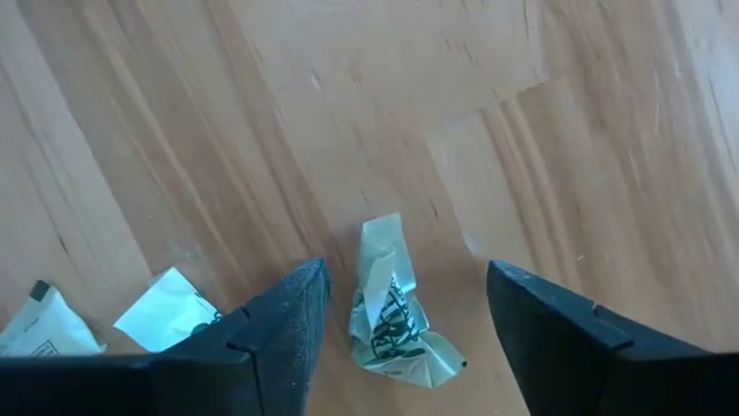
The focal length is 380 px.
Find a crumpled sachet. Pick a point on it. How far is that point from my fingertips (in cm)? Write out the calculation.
Where the fingertips would meet: at (411, 274), depth ≈ 10.9 cm
Crumpled sachet: at (390, 311), depth ≈ 9.1 cm
Ahead = object depth - fingertip depth = 9.1 - 10.9 = -1.8 cm
Right of the fingertips ≈ -0.7 cm
Down from the fingertips ≈ 0.6 cm
Distance = √(ahead² + right² + down²) = √((-1.8)² + (-0.7)² + 0.6²) = 2.0 cm
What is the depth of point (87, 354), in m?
0.09
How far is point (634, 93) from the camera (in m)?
0.09
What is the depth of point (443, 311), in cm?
9.7
